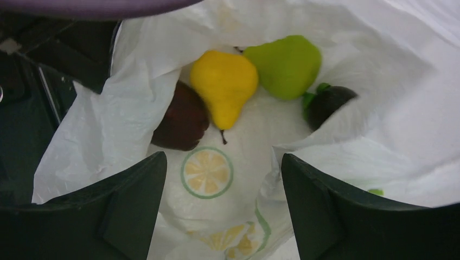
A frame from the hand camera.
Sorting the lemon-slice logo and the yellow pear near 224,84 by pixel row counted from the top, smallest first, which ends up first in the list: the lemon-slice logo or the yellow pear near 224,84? The yellow pear.
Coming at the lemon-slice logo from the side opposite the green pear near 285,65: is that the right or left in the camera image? Left.
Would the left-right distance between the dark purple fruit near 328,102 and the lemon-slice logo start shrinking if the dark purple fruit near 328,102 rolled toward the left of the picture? Yes.
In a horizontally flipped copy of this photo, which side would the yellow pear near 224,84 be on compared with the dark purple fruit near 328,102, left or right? Right.
